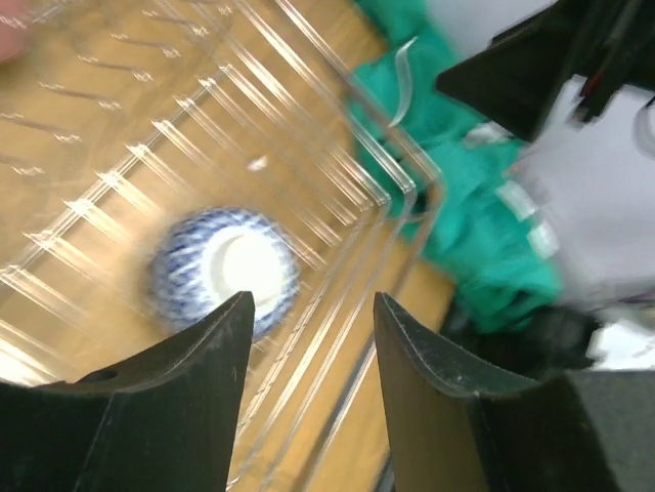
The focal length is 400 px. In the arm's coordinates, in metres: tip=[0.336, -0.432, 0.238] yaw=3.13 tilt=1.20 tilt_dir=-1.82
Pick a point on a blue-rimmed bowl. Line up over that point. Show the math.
Blue-rimmed bowl: pixel (223, 251)
Spot straight below the gripper: (184, 331)
Error right in the image ≈ 0.003 m
Error up in the image ≈ 0.048 m
Image right, in the arm's axes = (cos(yaw), sin(yaw)) = (cos(3.13), sin(3.13)) = (-1.000, 0.012)
Image up, in the arm's axes = (-sin(yaw), cos(yaw)) = (-0.012, -1.000)
Move = error right × image right + error up × image up = 0.003 × (-1.000, 0.012) + 0.048 × (-0.012, -1.000) = (-0.004, -0.048) m
New position = tip + move = (0.336, -0.432) + (-0.004, -0.048) = (0.332, -0.480) m
Distance to move = √((-0.004)² + (-0.048)²) = 0.048 m
Already lined up (within 0.02 m)? 0.048 ≥ 0.02, so no
